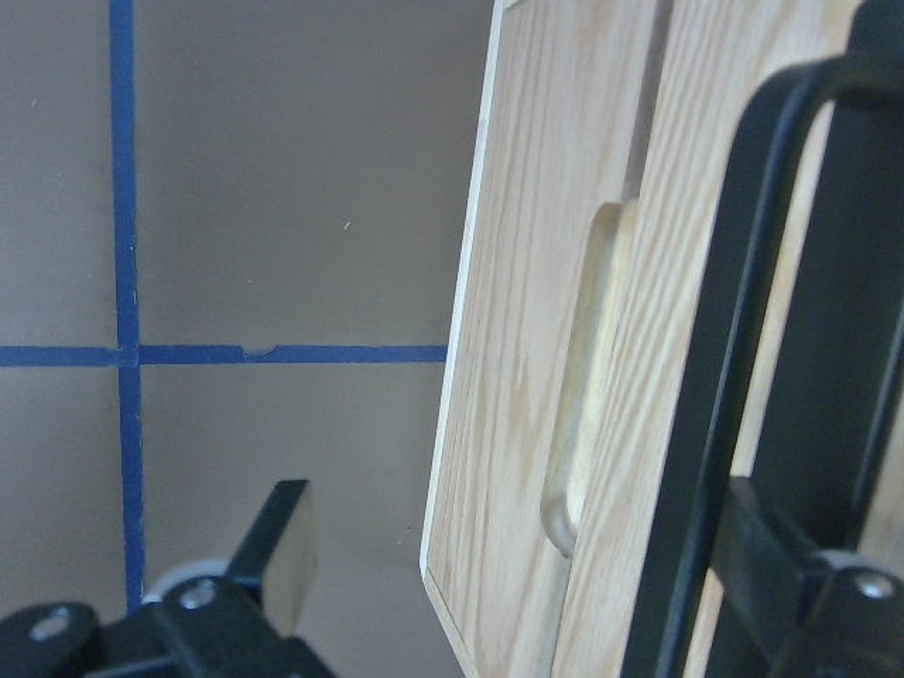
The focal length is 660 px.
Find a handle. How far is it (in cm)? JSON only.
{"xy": [579, 417], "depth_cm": 25.6}
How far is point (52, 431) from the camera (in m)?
0.322
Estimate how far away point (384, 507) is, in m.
0.385
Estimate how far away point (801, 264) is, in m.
0.149
